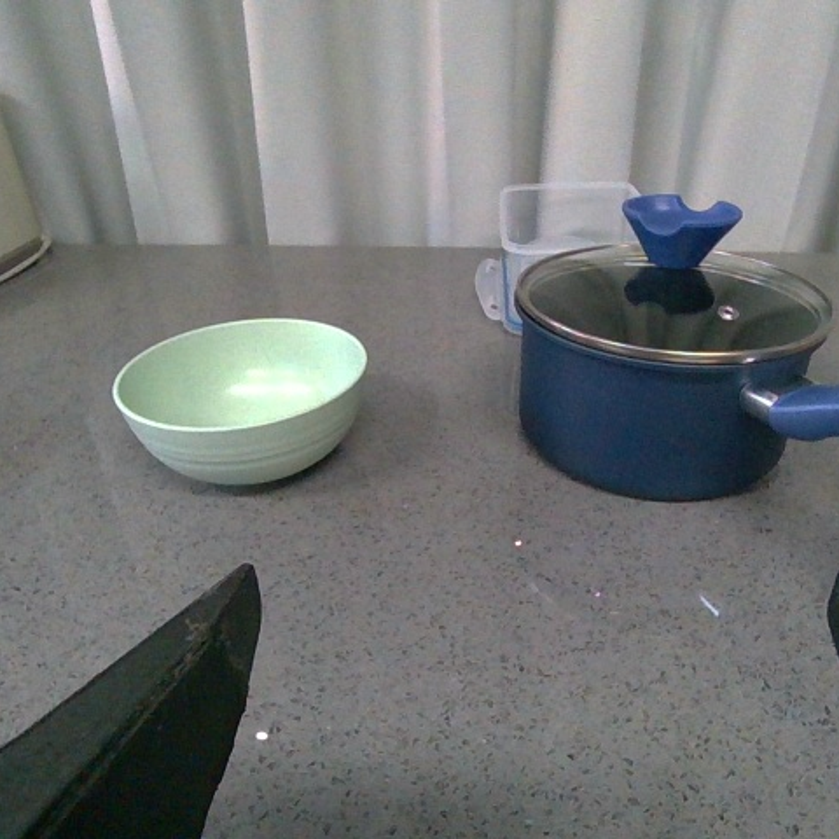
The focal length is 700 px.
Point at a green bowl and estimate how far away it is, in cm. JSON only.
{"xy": [240, 401], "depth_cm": 42.7}
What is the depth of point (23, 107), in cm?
69.4
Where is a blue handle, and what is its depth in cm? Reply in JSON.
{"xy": [675, 235], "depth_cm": 34.6}
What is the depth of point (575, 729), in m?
0.249
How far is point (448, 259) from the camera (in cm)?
71.2
